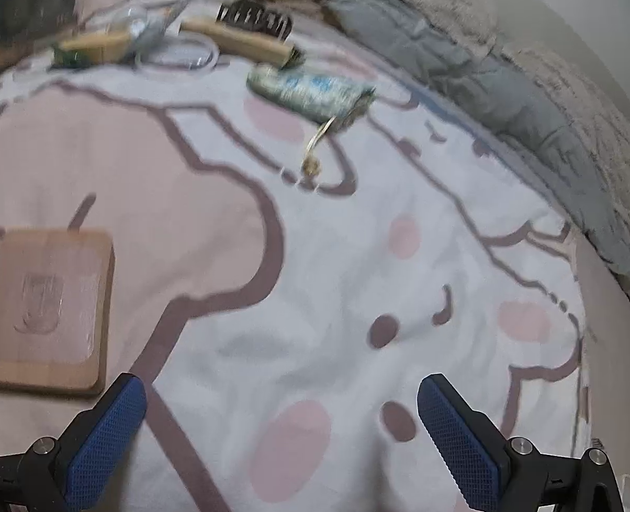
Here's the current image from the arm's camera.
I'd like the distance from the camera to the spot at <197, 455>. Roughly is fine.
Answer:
About 10 centimetres.
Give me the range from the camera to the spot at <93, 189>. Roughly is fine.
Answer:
About 15 centimetres.
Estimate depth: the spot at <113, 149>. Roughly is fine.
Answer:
About 17 centimetres.
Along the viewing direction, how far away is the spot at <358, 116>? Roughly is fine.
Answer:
About 29 centimetres.
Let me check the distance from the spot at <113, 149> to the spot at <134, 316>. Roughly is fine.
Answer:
About 12 centimetres.
